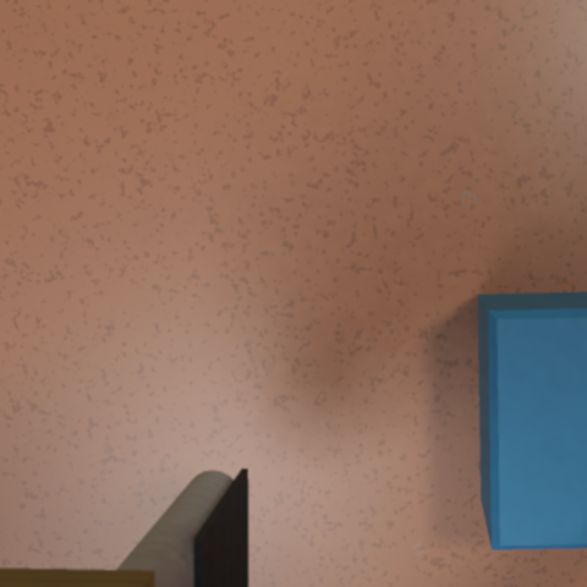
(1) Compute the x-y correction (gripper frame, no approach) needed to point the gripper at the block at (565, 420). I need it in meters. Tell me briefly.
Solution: 0.018 m to the right and 0.017 m up, roughly.
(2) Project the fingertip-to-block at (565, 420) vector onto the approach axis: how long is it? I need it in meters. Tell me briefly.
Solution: About 0.012 m, forward only.
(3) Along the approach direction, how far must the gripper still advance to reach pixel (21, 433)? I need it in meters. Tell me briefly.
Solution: Approx. 0.044 m.
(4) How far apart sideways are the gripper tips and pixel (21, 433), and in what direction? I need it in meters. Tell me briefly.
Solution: My estimate is 0.097 m to the left.
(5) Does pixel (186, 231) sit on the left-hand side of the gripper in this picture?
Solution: Yes
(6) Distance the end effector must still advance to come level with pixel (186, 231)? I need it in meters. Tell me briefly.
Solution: Roughly 0.043 m.
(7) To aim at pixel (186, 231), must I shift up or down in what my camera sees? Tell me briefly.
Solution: Up in the wrist-cam view.
